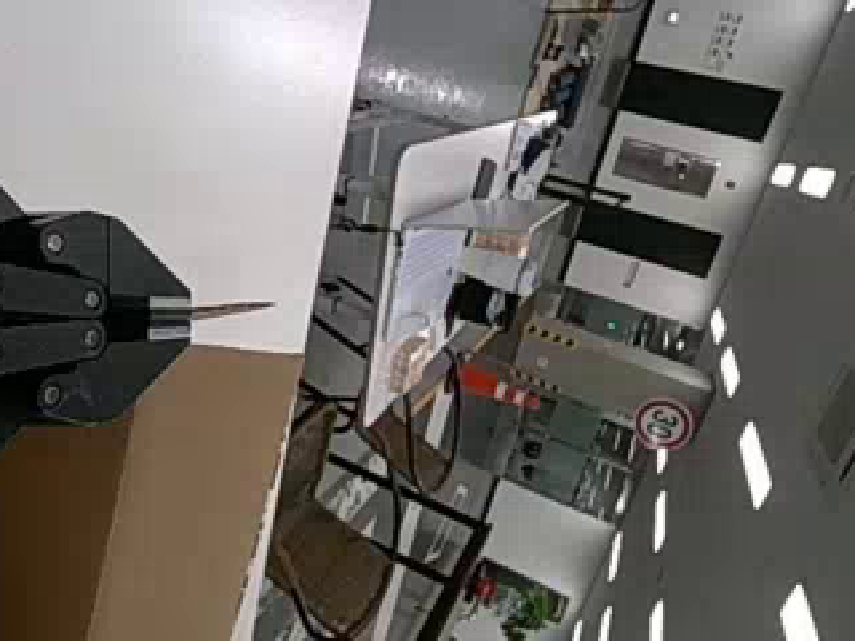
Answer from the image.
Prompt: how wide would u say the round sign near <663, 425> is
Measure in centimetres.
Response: 43.1 cm.

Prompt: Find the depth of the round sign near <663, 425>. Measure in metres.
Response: 4.747 m.

